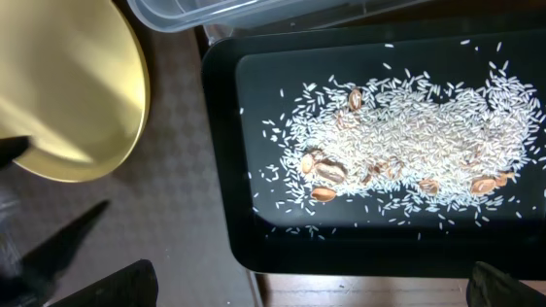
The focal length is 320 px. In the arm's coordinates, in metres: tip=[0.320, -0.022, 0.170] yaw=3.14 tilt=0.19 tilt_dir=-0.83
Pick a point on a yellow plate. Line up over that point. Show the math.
Yellow plate: at (74, 78)
Going straight down, the gripper lands at: (336, 155)
Gap right in the image ≈ -0.234 m
Gap up in the image ≈ 0.062 m
Image right, in the arm's axes = (cos(yaw), sin(yaw)) = (cos(3.14), sin(3.14)) = (-1.000, 0.002)
Image up, in the arm's axes = (-sin(yaw), cos(yaw)) = (-0.002, -1.000)
Move = gap right × image right + gap up × image up = -0.234 × (-1.000, 0.002) + 0.062 × (-0.002, -1.000) = (0.234, -0.062) m
Goal = tip + move = (0.320, -0.022) + (0.234, -0.062) = (0.554, -0.084) m
Distance to move = √(0.234² + (-0.062)²) = 0.242 m
Lined up before the move (within 0.02 m)? 0.242 ≥ 0.02, so no
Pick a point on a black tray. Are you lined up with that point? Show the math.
Black tray: at (538, 247)
Going straight down, the gripper lands at: (336, 155)
Gap right in the image ≈ 0.168 m
Gap up in the image ≈ -0.071 m
Image right, in the arm's axes = (cos(yaw), sin(yaw)) = (cos(3.14), sin(3.14)) = (-1.000, 0.002)
Image up, in the arm's axes = (-sin(yaw), cos(yaw)) = (-0.002, -1.000)
Move = gap right × image right + gap up × image up = 0.168 × (-1.000, 0.002) + (-0.071) × (-0.002, -1.000) = (-0.168, 0.071) m
Goal = tip + move = (0.320, -0.022) + (-0.168, 0.071) = (0.152, 0.049) m
Distance to move = √((-0.168)² + 0.071²) = 0.182 m
Lined up (within 0.02 m)? 0.182 ≥ 0.02, so no
